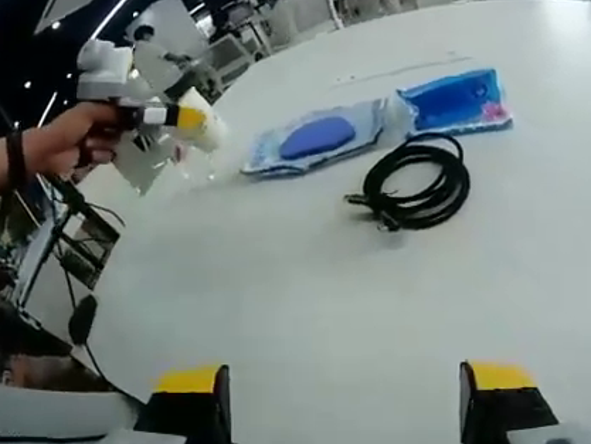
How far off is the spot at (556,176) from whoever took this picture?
Approx. 189 mm
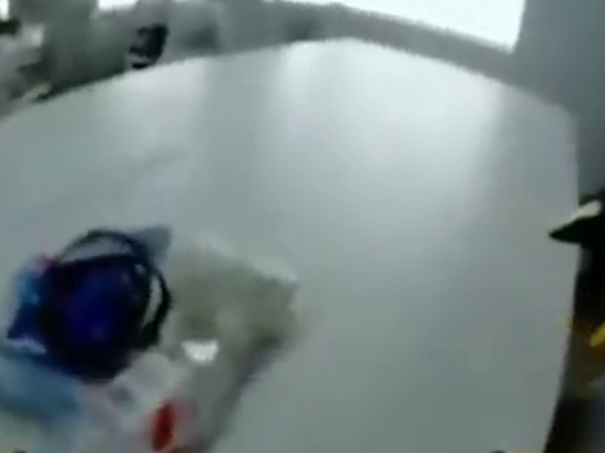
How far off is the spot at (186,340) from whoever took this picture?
Approx. 269 mm
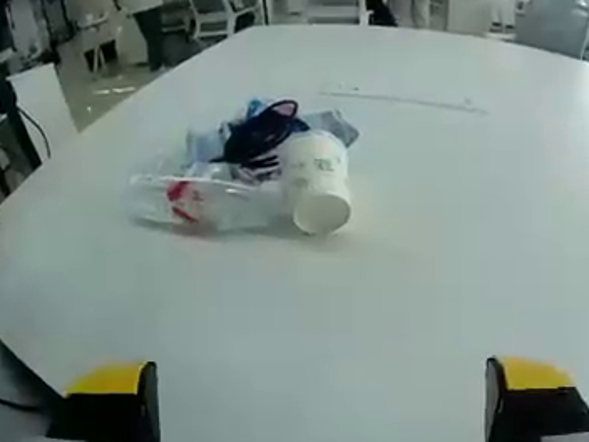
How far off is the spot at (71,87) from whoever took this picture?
Approx. 3852 mm
